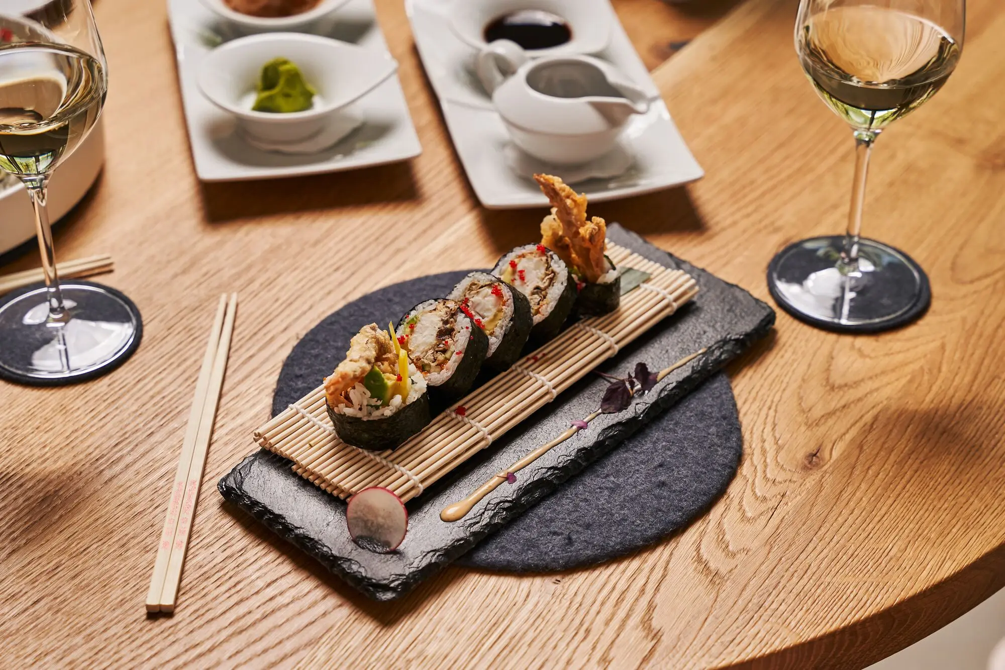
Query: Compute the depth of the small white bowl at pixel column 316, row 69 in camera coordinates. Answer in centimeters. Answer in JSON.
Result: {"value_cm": 102.9}
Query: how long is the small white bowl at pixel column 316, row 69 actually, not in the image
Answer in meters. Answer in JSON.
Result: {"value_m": 0.128}
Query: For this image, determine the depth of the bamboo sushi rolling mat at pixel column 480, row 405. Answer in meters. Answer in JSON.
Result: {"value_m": 0.779}
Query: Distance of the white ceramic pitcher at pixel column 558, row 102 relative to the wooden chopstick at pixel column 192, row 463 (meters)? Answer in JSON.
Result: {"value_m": 0.324}
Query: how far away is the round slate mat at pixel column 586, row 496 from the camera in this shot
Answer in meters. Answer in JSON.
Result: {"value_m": 0.756}
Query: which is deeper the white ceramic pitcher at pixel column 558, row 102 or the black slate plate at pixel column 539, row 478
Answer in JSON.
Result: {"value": "white ceramic pitcher"}
